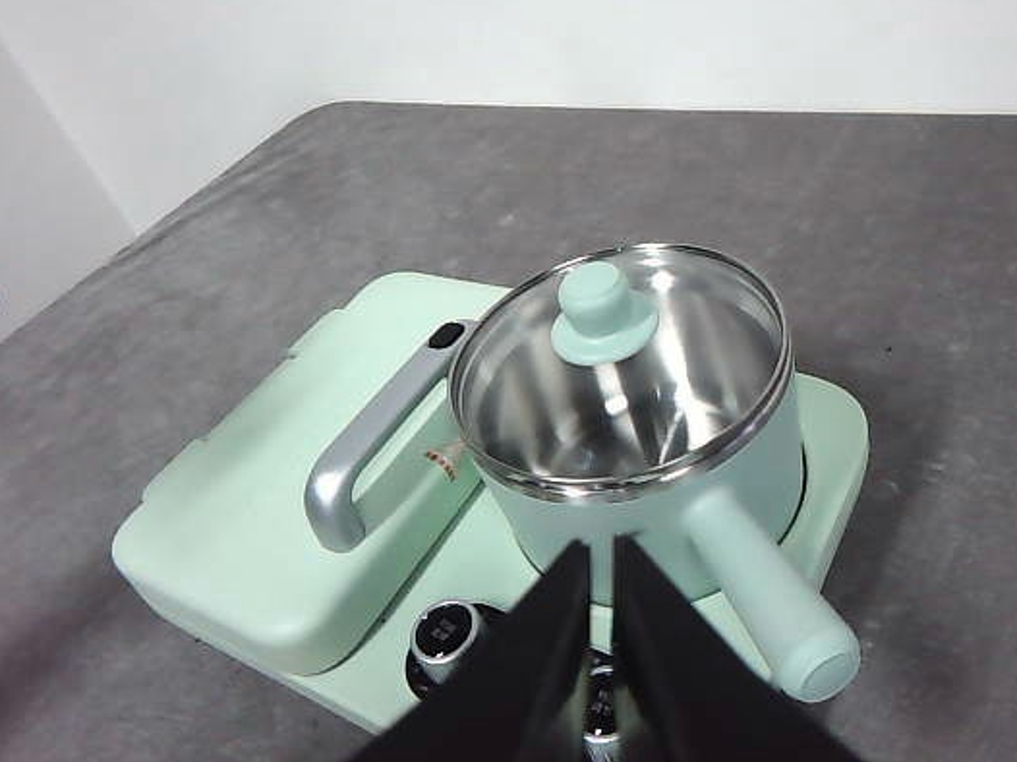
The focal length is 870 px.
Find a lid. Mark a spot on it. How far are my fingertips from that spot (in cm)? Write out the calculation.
Where the fingertips would meet: at (604, 568), depth ≈ 12.3 cm
Lid: at (635, 362), depth ≈ 37.3 cm
Ahead = object depth - fingertip depth = 37.3 - 12.3 = 25.0 cm
Right of the fingertips ≈ 1.5 cm
Down from the fingertips ≈ -2.8 cm
Straight-line distance = sqrt(ahead^2 + right^2 + down^2) = sqrt(25.0^2 + 1.5^2 + (-2.8)^2) = 25.2 cm
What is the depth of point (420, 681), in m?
0.393
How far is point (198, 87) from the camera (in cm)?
119.1
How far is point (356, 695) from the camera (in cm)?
40.2
